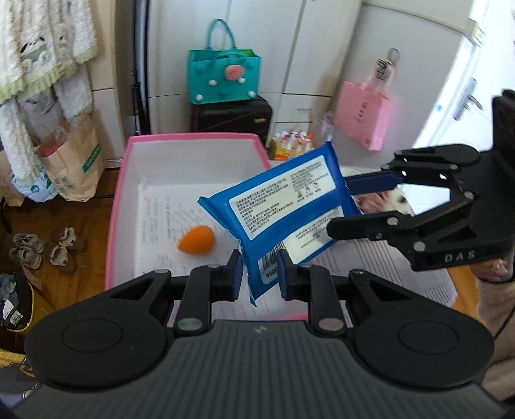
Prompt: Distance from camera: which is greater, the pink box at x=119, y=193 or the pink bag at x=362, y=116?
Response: the pink bag

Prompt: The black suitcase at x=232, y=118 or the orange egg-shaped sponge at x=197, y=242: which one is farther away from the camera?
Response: the black suitcase

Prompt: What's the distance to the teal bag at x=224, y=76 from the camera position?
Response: around 0.844m

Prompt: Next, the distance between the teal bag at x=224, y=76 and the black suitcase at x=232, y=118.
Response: around 0.182m

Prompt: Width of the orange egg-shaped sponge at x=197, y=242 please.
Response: around 0.051m

